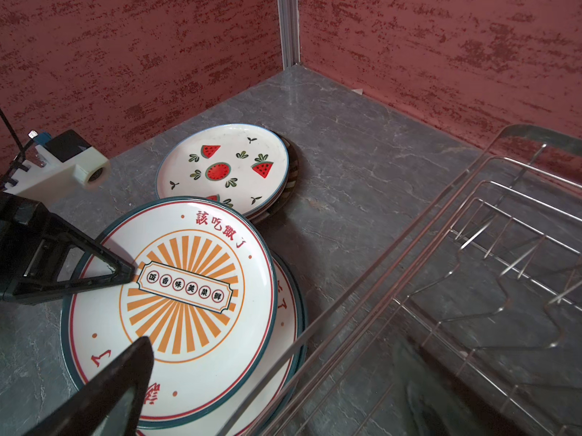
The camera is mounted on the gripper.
Query: If an object sitting exactly at the photo's centre swapped places with the dish rack at (x=496, y=280), which way would the dish rack at (x=496, y=280) move, left or right?
a. left
b. right
Result: a
Query: Is a small rightward camera yaw a good way to centre the dish rack at (x=496, y=280)?
a. yes
b. no
Result: a
